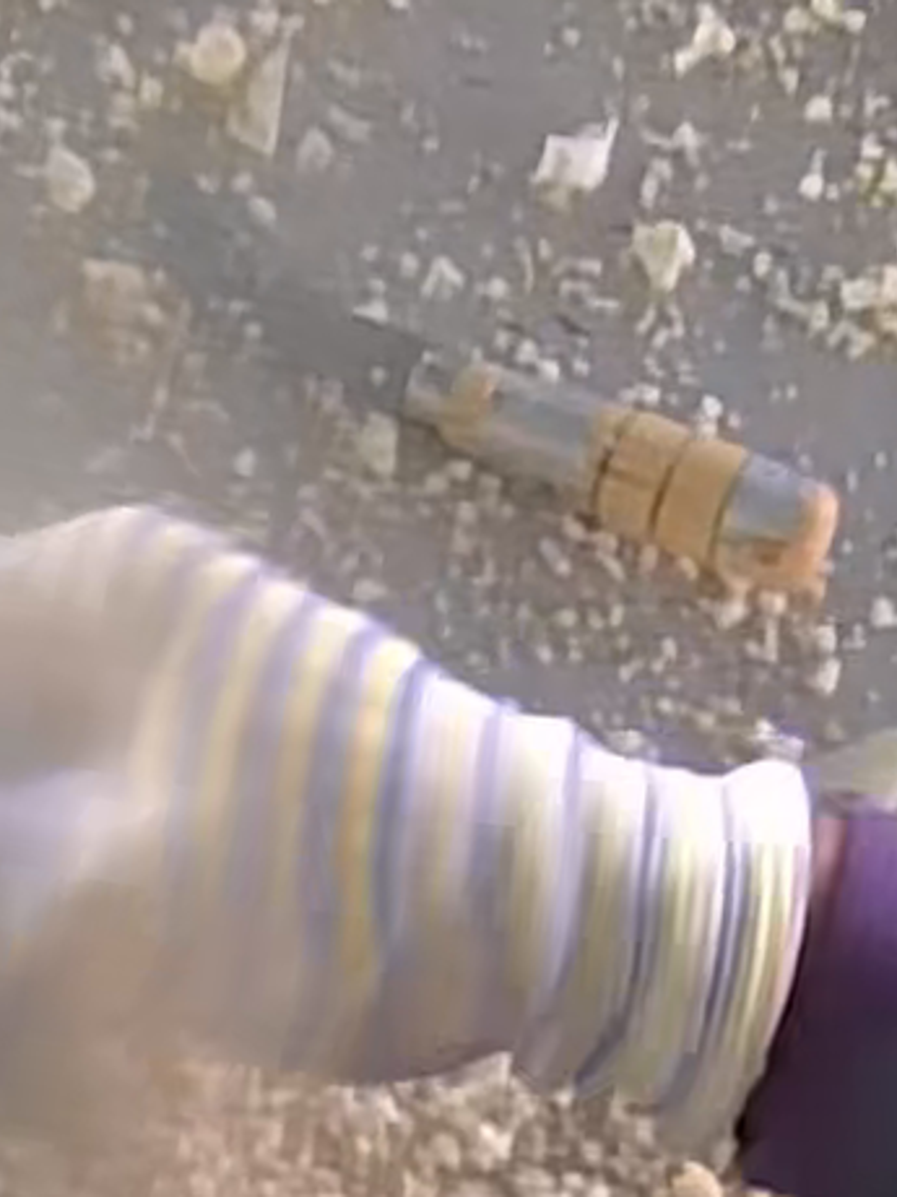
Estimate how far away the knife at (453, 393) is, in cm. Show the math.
Edge pixels: (167, 245), (830, 553)
True size parallel to the image plane ≈ 16.0 cm
Apparent size = √((830 − 167)² + (553 − 245)²) = 731 px
Focal length ≈ 1970 px
Depth = focal length × true size ÷ apparent size = 1970 × 16.0 ÷ 731 = 43.1 cm
